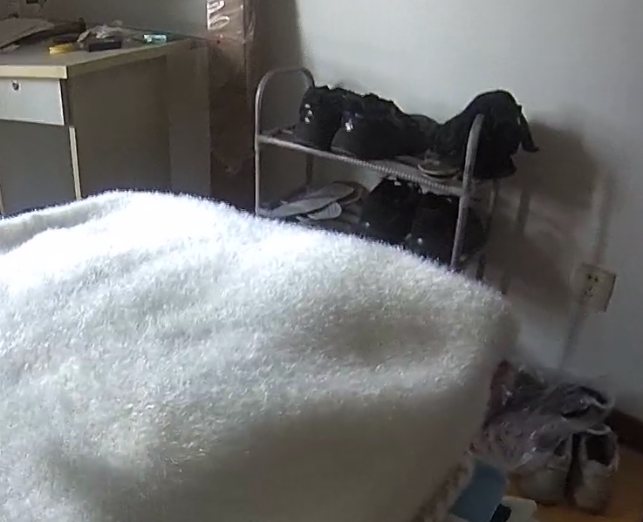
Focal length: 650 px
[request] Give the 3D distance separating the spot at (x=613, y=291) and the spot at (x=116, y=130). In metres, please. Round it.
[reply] 1.1
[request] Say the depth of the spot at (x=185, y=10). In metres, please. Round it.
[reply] 1.5
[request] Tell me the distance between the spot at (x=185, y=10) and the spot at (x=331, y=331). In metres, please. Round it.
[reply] 1.4
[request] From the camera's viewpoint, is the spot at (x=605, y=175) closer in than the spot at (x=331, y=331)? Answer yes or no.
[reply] No
